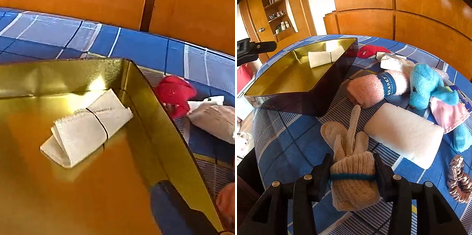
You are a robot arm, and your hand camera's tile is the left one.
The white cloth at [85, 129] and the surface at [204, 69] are 277 millimetres apart.
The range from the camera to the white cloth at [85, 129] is 272 millimetres.
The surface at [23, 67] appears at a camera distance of 302 millimetres.
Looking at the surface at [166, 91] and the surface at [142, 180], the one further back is the surface at [166, 91].
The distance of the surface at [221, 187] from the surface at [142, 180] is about 95 millimetres.
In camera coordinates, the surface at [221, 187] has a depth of 277 millimetres.
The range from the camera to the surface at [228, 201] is 233 millimetres.
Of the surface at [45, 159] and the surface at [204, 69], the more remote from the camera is the surface at [204, 69].
